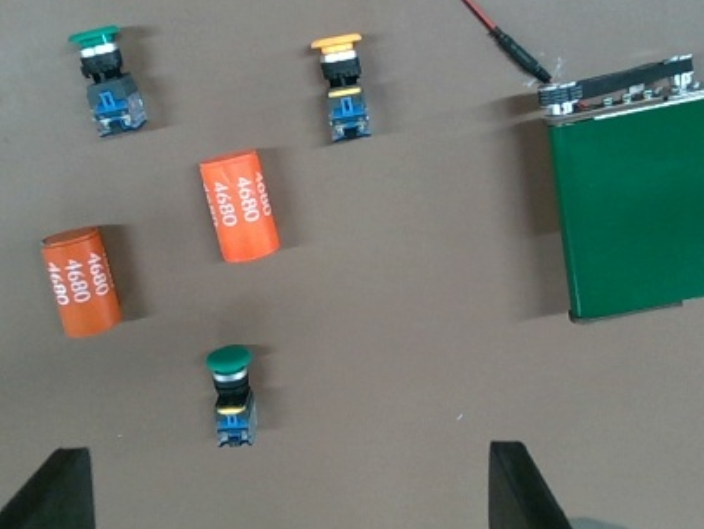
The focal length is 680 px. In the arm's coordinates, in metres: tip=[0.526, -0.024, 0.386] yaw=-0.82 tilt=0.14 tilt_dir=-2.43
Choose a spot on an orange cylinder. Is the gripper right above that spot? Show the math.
Orange cylinder: at (75, 254)
Spot straight below the gripper: (327, 171)
Gap right in the image ≈ -0.196 m
Gap up in the image ≈ -0.055 m
Image right, in the arm's axes = (cos(yaw), sin(yaw)) = (cos(-0.82), sin(-0.82)) = (0.682, -0.731)
Image up, in the arm's axes = (-sin(yaw), cos(yaw)) = (0.731, 0.682)
Move = gap right × image right + gap up × image up = -0.196 × (0.682, -0.731) + (-0.055) × (0.731, 0.682) = (-0.174, 0.106) m
Target = tip + move = (0.526, -0.024) + (-0.174, 0.106) = (0.352, 0.082) m
Length of the move = √((-0.174)² + 0.106²) = 0.204 m
Lined up (within 0.02 m)? 0.204 ≥ 0.02, so no
